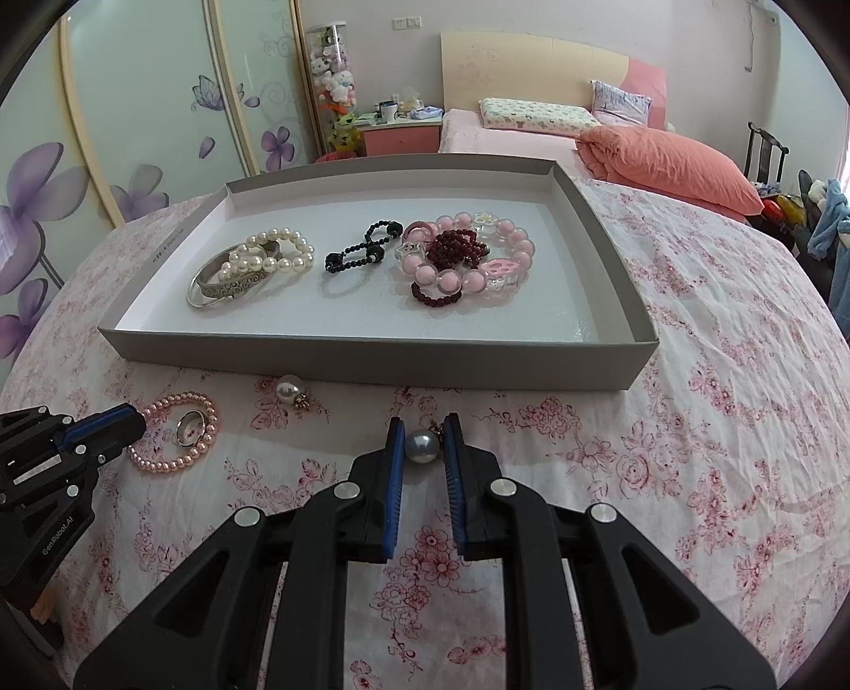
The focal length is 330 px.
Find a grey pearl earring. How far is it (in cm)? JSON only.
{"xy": [422, 444], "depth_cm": 11.7}
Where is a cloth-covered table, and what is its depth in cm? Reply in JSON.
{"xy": [690, 451], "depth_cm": 10.8}
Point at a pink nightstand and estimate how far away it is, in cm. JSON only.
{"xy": [400, 135], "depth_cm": 158.6}
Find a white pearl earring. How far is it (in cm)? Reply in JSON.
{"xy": [289, 390], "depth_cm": 13.5}
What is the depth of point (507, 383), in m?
0.132
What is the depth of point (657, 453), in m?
0.111
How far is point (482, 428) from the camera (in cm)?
12.9
